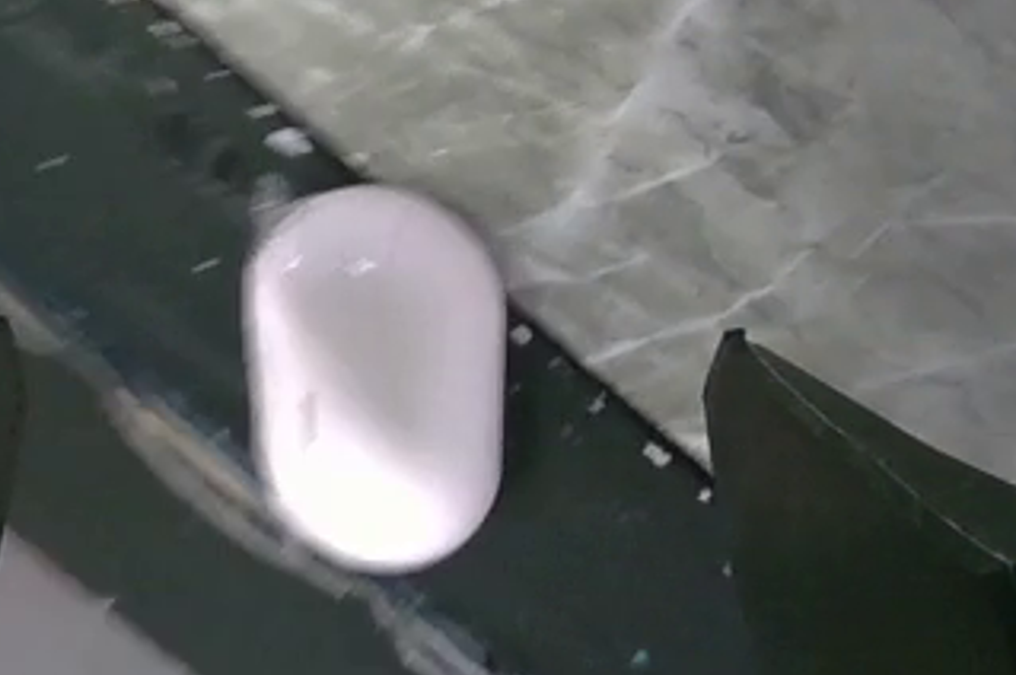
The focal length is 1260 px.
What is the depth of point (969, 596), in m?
0.078
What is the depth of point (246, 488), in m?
0.234
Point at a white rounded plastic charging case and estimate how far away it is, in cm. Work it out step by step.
Position in the image: (371, 294)
Opposite edges: (374, 186), (374, 571)
Size in pixels = 571 − 186 = 385 px
True size ≈ 6.4 cm
Distance = focal length × true size / size in pixels = 1260 × 6.4 / 385 = 20.9 cm
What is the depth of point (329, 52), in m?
0.193
